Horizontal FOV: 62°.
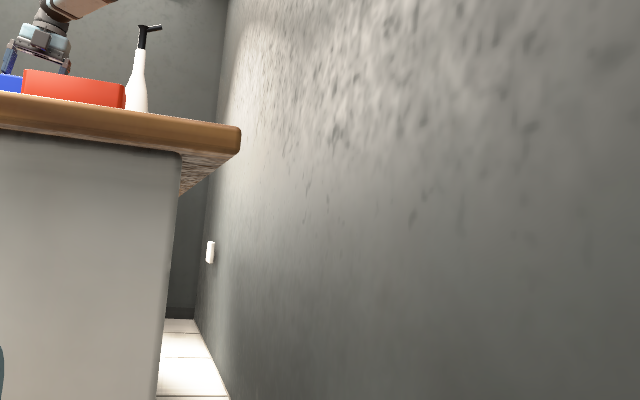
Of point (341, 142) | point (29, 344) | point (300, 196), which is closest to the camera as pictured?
point (29, 344)

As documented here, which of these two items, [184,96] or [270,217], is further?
[184,96]

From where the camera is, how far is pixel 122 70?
11.876 ft

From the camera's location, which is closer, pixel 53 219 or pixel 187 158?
pixel 53 219

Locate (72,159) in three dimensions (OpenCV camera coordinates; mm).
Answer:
(-402, -66, 869)

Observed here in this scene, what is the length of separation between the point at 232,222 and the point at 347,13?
147.4 centimetres

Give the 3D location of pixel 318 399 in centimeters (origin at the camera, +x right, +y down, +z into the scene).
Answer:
(-0.3, 41.4, 111.0)

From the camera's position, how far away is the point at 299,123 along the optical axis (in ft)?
4.965

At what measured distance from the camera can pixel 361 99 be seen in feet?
3.492

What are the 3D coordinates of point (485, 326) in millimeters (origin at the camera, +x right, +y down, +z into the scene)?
(188, 143, 607)

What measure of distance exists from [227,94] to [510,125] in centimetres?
283.3

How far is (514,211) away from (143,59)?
4.244 feet

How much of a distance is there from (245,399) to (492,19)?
1.514m

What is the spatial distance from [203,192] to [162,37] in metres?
1.109

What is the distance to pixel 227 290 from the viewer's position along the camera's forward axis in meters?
2.421

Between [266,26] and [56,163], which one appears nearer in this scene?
[56,163]

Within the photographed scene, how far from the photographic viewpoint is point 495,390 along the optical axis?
0.578 m

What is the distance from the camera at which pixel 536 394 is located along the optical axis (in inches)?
20.45

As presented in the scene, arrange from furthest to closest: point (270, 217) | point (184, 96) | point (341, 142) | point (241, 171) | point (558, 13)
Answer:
point (184, 96), point (241, 171), point (270, 217), point (341, 142), point (558, 13)

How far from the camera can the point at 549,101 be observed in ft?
1.797

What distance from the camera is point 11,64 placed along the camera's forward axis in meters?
1.161

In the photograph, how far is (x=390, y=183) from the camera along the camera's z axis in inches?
35.09

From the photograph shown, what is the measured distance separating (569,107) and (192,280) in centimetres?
344.7
